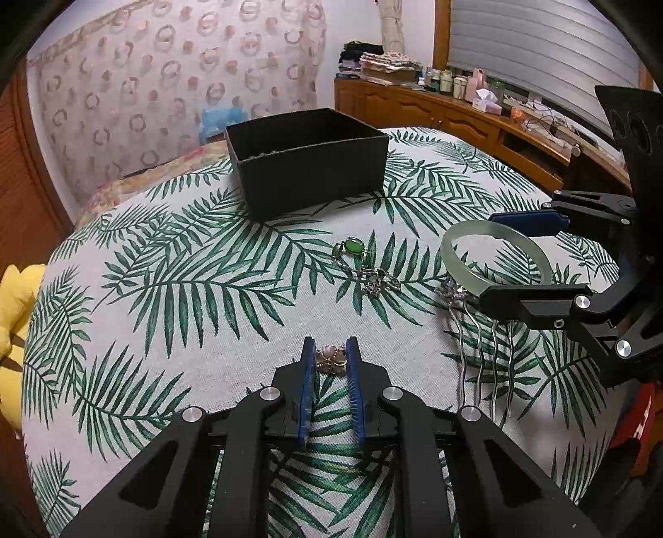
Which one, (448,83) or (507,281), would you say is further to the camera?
(448,83)

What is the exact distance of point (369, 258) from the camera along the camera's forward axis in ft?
0.57

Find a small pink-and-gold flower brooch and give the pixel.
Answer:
[330,361]

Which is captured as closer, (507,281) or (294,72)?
(507,281)

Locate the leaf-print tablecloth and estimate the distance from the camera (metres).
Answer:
(187, 323), 0.140 metres

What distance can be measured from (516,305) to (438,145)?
0.34 meters

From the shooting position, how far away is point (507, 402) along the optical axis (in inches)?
4.20

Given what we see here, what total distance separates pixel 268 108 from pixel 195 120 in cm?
58.4

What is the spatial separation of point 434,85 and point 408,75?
19.4 centimetres

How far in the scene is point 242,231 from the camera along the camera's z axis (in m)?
0.19

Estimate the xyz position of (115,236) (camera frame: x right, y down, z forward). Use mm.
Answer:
(-235, -50, 201)

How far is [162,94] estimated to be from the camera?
1.14 m

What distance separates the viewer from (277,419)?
68 millimetres

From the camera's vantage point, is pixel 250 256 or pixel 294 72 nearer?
pixel 250 256

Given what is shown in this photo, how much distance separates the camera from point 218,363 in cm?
12.5

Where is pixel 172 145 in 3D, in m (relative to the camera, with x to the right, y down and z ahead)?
(-1.218, -1.046, 1.467)

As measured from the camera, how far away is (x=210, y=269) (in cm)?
16.8

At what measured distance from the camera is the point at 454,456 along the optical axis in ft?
0.18

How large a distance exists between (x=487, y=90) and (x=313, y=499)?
1611mm
